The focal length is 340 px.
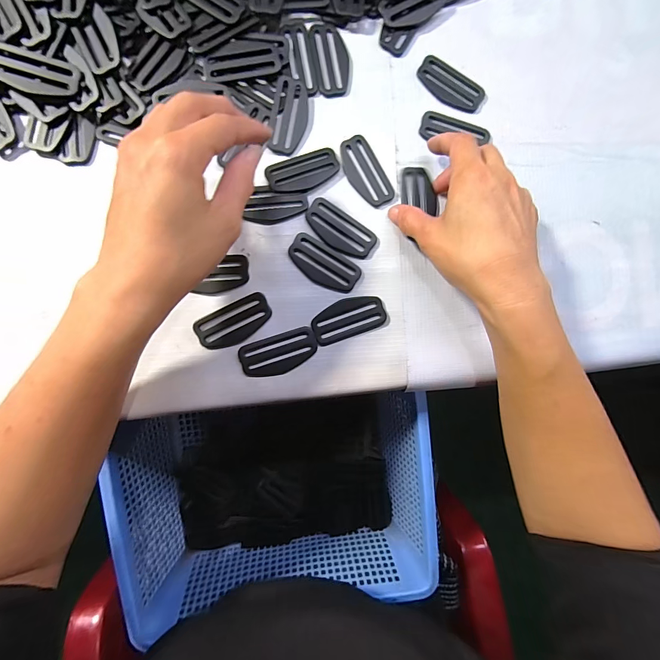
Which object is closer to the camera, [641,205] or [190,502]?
[641,205]

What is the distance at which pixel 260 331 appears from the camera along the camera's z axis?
0.878 feet

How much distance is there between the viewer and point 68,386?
177mm

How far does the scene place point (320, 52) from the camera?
28.2 cm

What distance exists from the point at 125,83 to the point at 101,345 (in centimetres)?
21.7

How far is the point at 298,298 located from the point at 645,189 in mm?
320

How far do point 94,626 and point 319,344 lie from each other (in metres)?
0.415

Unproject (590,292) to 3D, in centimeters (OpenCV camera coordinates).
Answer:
(22.4, -3.3, 29.4)

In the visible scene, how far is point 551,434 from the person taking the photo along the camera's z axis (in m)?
0.219

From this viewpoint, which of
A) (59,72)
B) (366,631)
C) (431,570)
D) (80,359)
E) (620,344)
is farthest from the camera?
(431,570)

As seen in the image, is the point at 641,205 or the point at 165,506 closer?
the point at 641,205

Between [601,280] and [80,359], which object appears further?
[601,280]

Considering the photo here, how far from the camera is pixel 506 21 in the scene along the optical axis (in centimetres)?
30.0

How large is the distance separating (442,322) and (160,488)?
345 mm

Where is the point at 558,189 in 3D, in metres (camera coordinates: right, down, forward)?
(0.198, -0.121, 0.295)

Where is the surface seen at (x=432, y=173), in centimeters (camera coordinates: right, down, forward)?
(8.5, -13.0, 28.5)

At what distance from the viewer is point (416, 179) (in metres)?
0.283

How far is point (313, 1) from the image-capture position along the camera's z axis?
0.904 ft

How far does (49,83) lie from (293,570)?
486 millimetres

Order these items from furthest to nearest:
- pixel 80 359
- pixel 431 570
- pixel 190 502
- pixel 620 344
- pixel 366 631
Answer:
pixel 190 502
pixel 431 570
pixel 620 344
pixel 366 631
pixel 80 359

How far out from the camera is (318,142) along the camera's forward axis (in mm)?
279

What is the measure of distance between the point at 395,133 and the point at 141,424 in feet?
1.208

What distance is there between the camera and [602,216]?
29.7 centimetres
